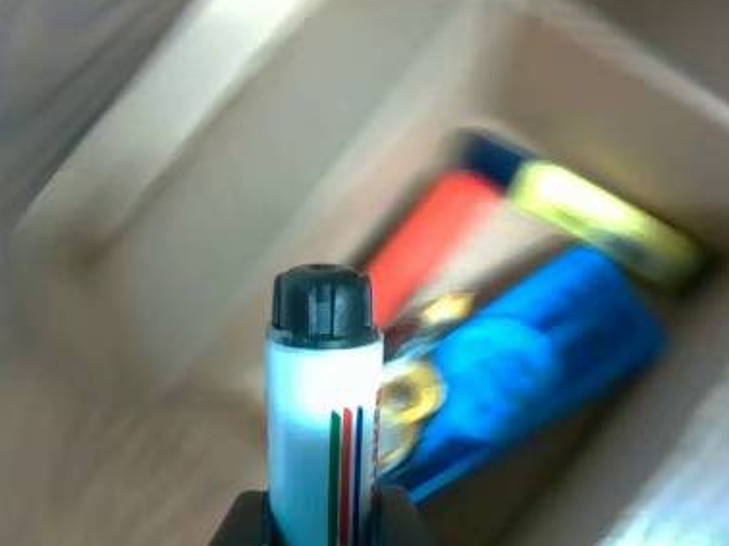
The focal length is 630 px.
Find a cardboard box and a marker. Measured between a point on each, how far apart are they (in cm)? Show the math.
Cardboard box: at (417, 58), depth ≈ 24.2 cm
Marker: at (324, 338), depth ≈ 7.7 cm
Offset in the image plane ≈ 10.7 cm
Depth offset = 24.2 - 7.7 = 16.5 cm
Distance = √(offset in the image plane² + depth offset²) = √(10.7² + 16.5²) = 19.7 cm
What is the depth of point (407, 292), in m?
0.274
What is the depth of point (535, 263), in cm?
29.9
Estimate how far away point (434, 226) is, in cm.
27.6
